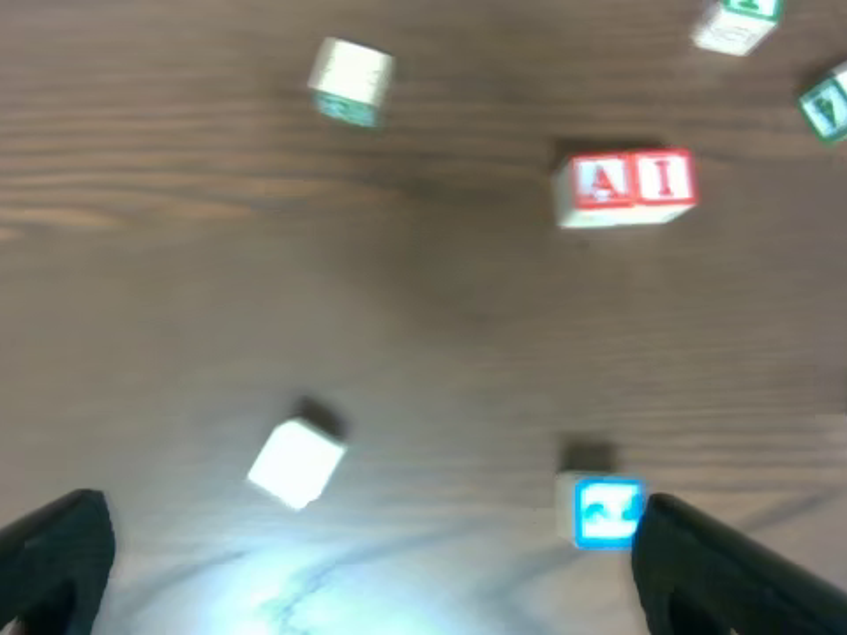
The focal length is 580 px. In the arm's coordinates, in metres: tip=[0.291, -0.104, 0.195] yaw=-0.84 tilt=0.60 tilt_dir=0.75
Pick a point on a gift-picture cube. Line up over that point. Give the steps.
Gift-picture cube: at (722, 25)
Where the gripper would land: (369, 439)
Gap right in the image ≈ 0.189 m
Gap up in the image ≈ 0.223 m
Image right, in the arm's axes = (cos(yaw), sin(yaw)) = (cos(-0.84), sin(-0.84)) = (0.667, -0.745)
Image up, in the arm's axes = (-sin(yaw), cos(yaw)) = (0.745, 0.667)
Move = gap right * image right + gap up * image up = 0.189 * (0.667, -0.745) + 0.223 * (0.745, 0.667) = (0.292, 0.008) m
Goal = tip + move = (0.291, -0.104) + (0.292, 0.008) = (0.583, -0.096) m
Distance to move = sqrt(0.292^2 + 0.008^2) = 0.292 m
Lined up before the move (within 0.02 m)? 0.292 >= 0.02, so no
